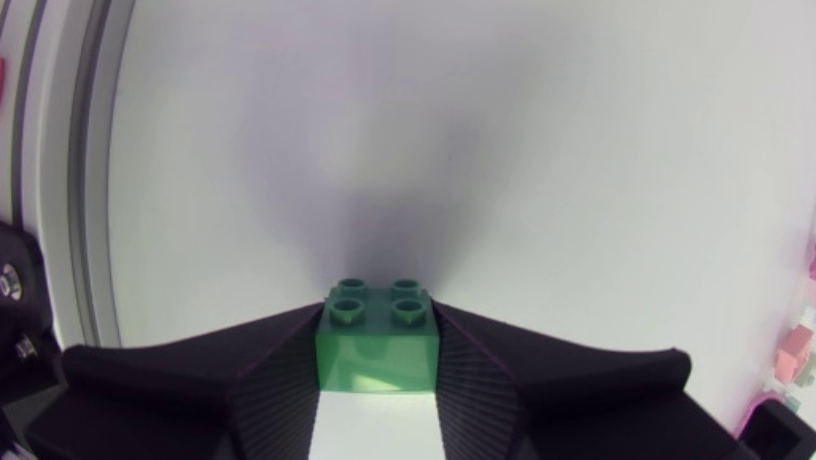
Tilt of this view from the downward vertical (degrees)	12
